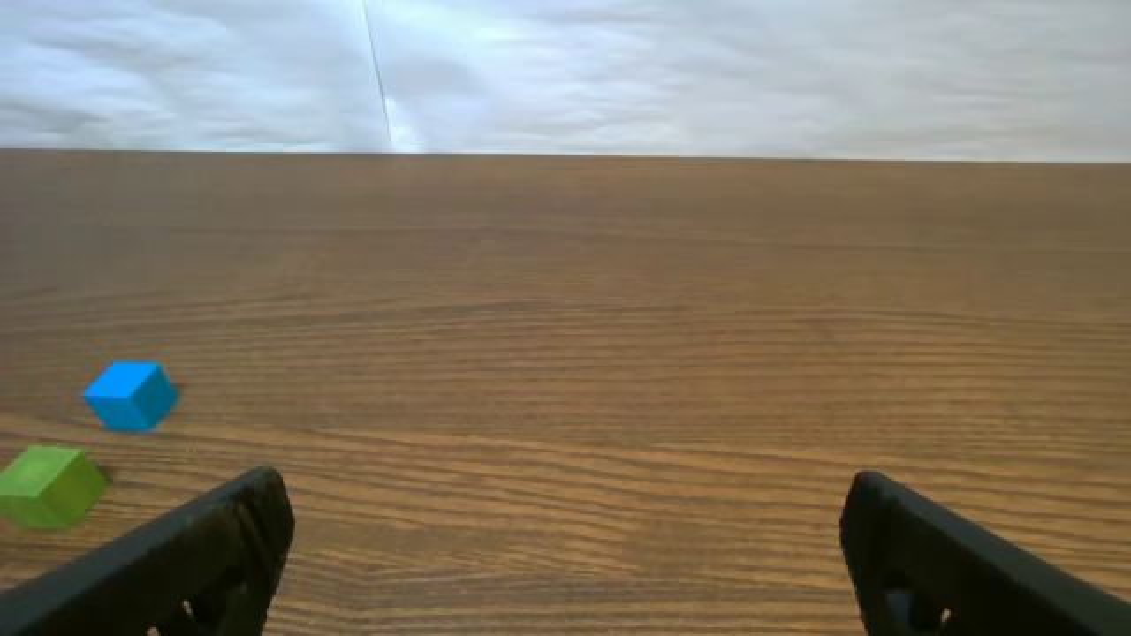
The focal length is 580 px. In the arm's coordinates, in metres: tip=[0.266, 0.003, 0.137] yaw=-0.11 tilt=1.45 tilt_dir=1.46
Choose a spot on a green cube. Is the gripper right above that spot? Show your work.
Green cube: pixel (53, 484)
Going straight down, the gripper lands: below the picture
Error right in the picture ≈ -0.228 m
Error up in the picture ≈ 0.097 m
Picture right, in the arm's axes = (cos(yaw), sin(yaw)) = (cos(-0.11), sin(-0.11)) = (0.994, -0.110)
Picture up, in the arm's axes = (-sin(yaw), cos(yaw)) = (0.110, 0.994)
Move = error right × picture right + error up × picture up = -0.228 × (0.994, -0.110) + 0.097 × (0.110, 0.994) = (-0.216, 0.121) m
Target = tip + move = (0.266, 0.003) + (-0.216, 0.121) = (0.050, 0.124) m
Length of the move = √((-0.216)² + 0.121²) = 0.248 m
Lined up (within 0.02 m)? 0.248 ≥ 0.02, so no
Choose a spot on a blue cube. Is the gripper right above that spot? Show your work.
Blue cube: pixel (131, 394)
Going straight down, the gripper lands: below the picture
Error right in the picture ≈ -0.230 m
Error up in the picture ≈ 0.155 m
Picture right, in the arm's axes = (cos(yaw), sin(yaw)) = (cos(-0.11), sin(-0.11)) = (0.994, -0.110)
Picture up, in the arm's axes = (-sin(yaw), cos(yaw)) = (0.110, 0.994)
Move = error right × picture right + error up × picture up = -0.230 × (0.994, -0.110) + 0.155 × (0.110, 0.994) = (-0.212, 0.179) m
Target = tip + move = (0.266, 0.003) + (-0.212, 0.179) = (0.054, 0.182) m
Length of the move = √((-0.212)² + 0.179²) = 0.277 m
Lined up (within 0.02 m)? 0.277 ≥ 0.02, so no
